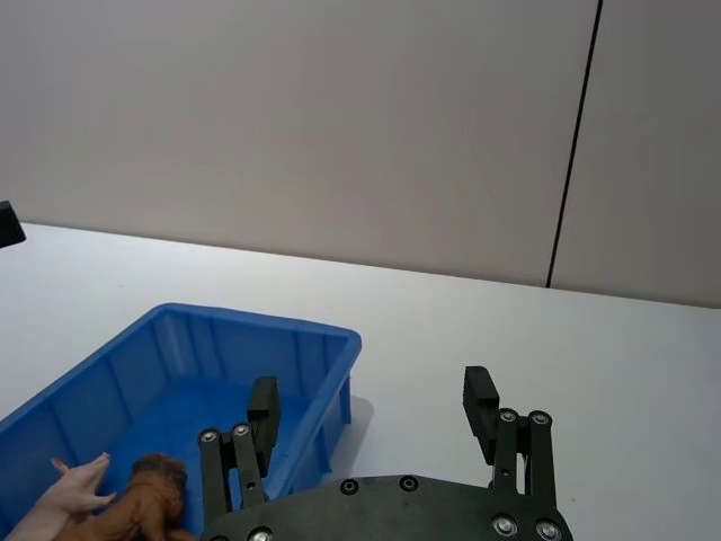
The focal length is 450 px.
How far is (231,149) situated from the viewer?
553mm

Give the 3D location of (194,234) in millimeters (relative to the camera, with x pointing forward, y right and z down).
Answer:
(633, -235, -52)

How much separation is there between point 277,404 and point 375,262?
0.42 m

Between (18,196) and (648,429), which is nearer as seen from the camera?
(648,429)

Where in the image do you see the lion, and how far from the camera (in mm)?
(141,498), 247 mm

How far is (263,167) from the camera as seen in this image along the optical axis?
1.815 feet

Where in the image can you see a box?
[261, 321]

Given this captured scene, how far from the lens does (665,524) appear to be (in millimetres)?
266

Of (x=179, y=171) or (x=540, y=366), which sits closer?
(x=540, y=366)

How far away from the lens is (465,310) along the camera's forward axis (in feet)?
1.53

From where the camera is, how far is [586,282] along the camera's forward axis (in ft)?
1.64

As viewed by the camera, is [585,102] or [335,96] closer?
[585,102]

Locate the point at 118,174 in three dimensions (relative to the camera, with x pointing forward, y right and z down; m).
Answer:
(0.621, -0.338, -0.137)

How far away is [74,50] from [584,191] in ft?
2.05

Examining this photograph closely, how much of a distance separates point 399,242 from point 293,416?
0.27 m

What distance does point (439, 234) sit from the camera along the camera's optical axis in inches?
20.88

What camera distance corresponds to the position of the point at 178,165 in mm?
585

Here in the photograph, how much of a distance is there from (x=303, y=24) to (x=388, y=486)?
49.2cm

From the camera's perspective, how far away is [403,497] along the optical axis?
0.10m
